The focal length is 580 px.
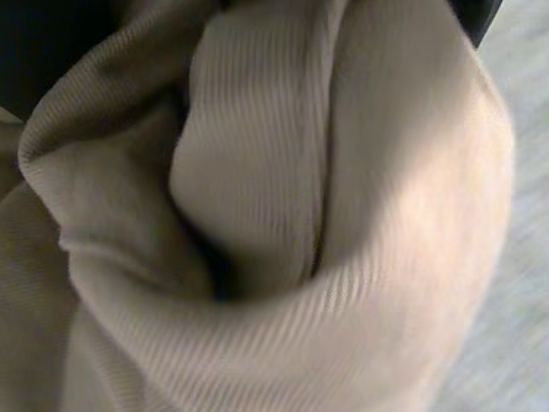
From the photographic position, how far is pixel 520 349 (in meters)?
0.492

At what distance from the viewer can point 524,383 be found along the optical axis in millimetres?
488

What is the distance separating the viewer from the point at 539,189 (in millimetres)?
505

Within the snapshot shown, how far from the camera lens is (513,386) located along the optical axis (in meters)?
0.489

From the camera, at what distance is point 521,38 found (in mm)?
525

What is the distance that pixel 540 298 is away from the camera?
0.494 metres

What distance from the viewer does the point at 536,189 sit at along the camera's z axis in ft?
1.659

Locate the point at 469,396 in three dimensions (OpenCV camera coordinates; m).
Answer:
(0.155, 0.151, 0.493)

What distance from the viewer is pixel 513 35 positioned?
52.7 centimetres

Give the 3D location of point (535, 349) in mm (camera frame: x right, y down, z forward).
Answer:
(206, 112, 490)

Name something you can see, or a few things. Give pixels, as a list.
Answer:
- folds [274,238]
